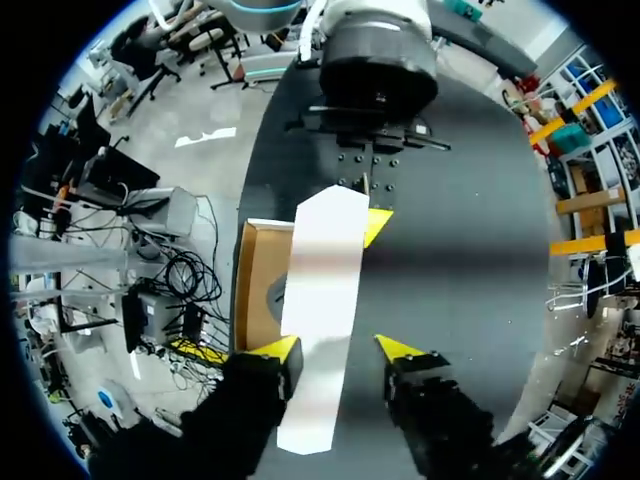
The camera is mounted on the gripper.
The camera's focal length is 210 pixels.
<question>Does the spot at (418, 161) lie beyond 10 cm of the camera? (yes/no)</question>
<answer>yes</answer>
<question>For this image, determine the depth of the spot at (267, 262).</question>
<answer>29.4 cm</answer>
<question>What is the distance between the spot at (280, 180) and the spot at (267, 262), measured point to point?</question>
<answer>12.8 cm</answer>
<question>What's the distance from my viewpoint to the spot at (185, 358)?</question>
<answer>97.6 cm</answer>
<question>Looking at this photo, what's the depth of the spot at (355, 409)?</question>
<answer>28.5 cm</answer>
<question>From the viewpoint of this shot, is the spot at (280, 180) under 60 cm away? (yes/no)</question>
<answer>yes</answer>
